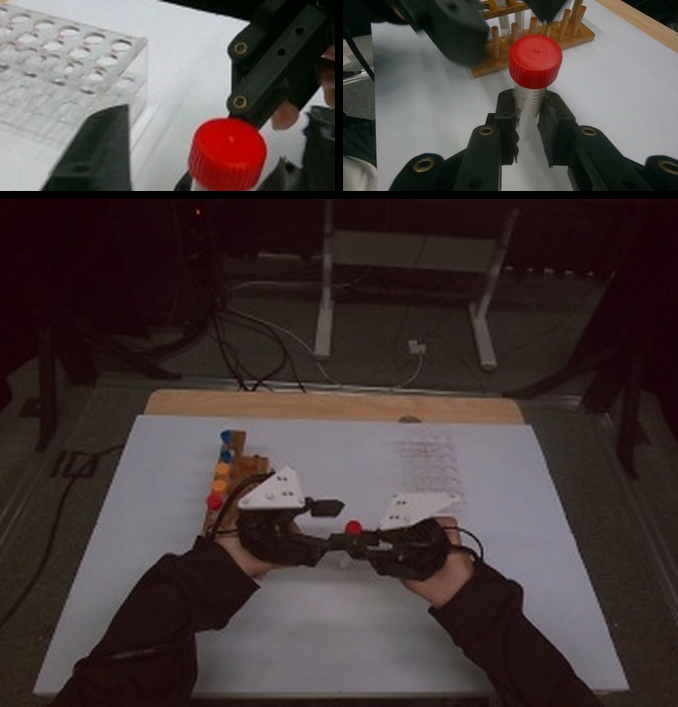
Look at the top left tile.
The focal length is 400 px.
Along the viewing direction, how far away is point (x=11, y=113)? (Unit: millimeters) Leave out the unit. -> 354
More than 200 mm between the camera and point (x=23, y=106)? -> Yes
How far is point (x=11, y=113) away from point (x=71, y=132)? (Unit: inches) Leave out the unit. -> 2
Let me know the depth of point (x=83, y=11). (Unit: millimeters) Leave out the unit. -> 513
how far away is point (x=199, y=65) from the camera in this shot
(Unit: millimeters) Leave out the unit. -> 435
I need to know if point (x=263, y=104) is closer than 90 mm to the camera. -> No
